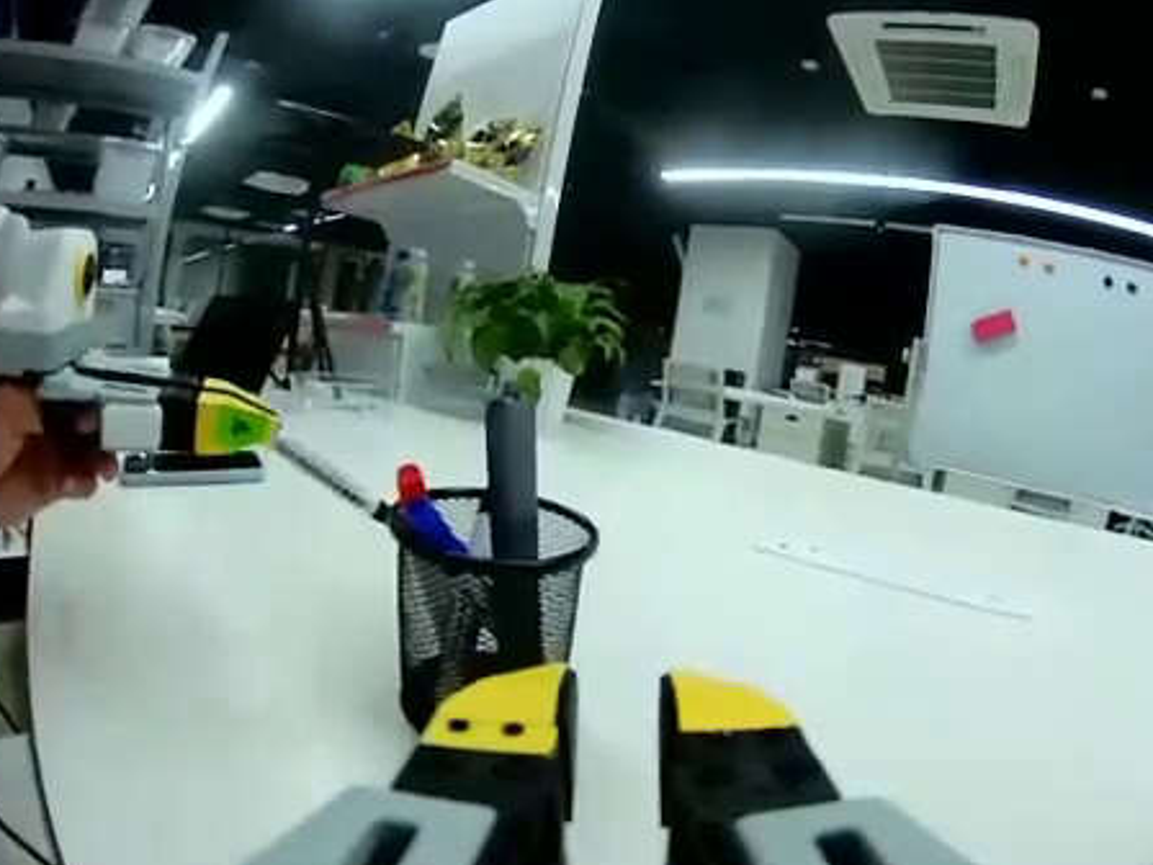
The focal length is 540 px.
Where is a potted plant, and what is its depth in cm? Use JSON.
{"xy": [534, 330], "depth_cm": 95.6}
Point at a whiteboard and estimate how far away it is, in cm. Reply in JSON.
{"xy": [1066, 397], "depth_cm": 93.6}
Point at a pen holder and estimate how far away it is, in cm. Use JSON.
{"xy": [482, 616], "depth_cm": 18.4}
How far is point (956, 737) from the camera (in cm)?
21.7
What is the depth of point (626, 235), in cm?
516.5
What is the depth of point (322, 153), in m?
1.032
